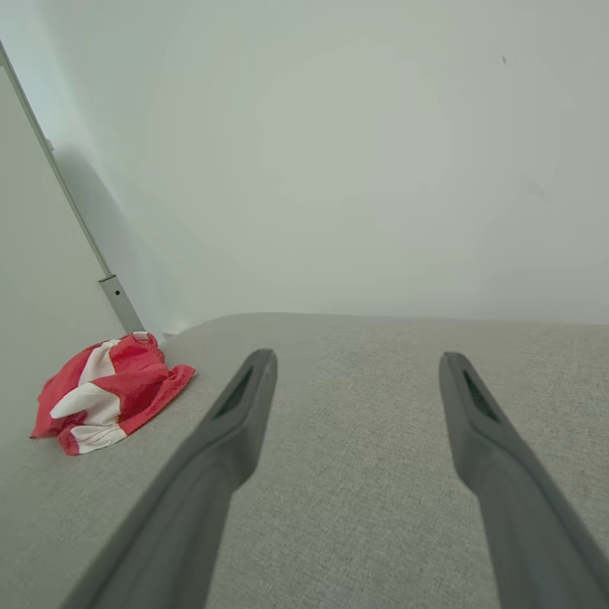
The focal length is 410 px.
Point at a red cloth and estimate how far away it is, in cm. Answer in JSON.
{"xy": [114, 386], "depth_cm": 35.7}
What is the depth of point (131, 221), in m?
1.075
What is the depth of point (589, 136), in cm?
48.1
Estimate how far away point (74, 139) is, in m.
1.032
